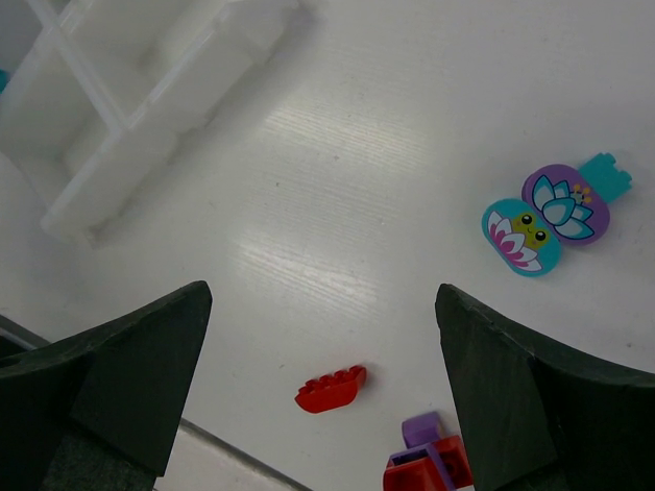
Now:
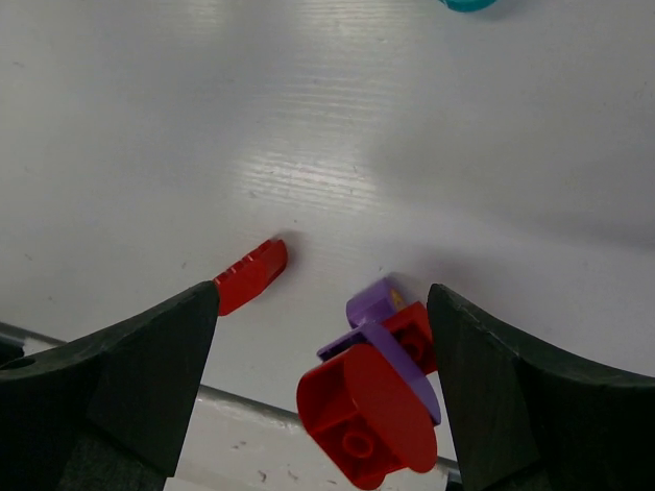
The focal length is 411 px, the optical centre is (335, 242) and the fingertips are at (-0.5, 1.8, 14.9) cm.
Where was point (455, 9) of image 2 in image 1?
[523, 274]
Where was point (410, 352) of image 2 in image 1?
[448, 470]
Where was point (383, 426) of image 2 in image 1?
out of view
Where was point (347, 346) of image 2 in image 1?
[419, 457]
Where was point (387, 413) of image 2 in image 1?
out of view
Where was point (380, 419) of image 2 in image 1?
out of view
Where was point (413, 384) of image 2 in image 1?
out of view
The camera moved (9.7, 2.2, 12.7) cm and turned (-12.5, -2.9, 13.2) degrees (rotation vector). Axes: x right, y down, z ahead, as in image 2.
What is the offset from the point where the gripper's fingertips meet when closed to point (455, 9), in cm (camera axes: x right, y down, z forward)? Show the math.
Match in image 1: (523, 274)
Lens distortion: small
Corrected for the turn = (523, 274) rotated by (12.5, 2.9, -13.2) degrees = (544, 136)
Disparity in y = 136 − 9 = 127 px
Pixels from centre = 136 − 242 = -106 px
Depth = (focal length × move down − pixels from centre × move ahead) / disparity = (411 × 2.2 − (-106) × 12.7) / 127 = (904.2 − (-1346.2)) / 127 = 2250.4 / 127 = 17.7 cm
Right of the camera = (x − centre x) × depth / focal length = (455 − 335) × 17.7 / 411 = 5.2 cm
Down from the camera = (y − centre y) × depth / focal length = (9 − 242) × 17.7 / 411 = -10.0 cm
Offset = (right, down, depth) − fingertips = (5.2, -10.0, 17.7) − (-0.5, 1.8, 14.9) = (5.7, -11.8, 2.8) cm
Is that point where the fingertips would close? no
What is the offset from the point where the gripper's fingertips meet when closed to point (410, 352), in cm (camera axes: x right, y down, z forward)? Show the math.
Match in image 1: (448, 470)
Lens distortion: small
Corrected for the turn = (448, 470) rotated by (12.5, 2.9, -13.2) degrees = (497, 336)
Disparity in x = 497 − 410 = 87 px
Pixels from centre = 497 − 335 = 162 px
Depth = (focal length × move right − pixels from centre × move ahead) / disparity = (411 × 9.7 − 162 × 12.7) / 87 = (3986.7 − 2057.4) / 87 = 1929.3 / 87 = 22.2 cm
Right of the camera = (x − centre x) × depth / focal length = (410 − 335) × 22.2 / 411 = 4.1 cm
Down from the camera = (y − centre y) × depth / focal length = (352 − 242) × 22.2 / 411 = 5.9 cm
Offset = (right, down, depth) − fingertips = (4.1, 5.9, 22.2) − (-0.5, 1.8, 14.9) = (4.6, 4.1, 7.3) cm
Is that point where the fingertips would close? no
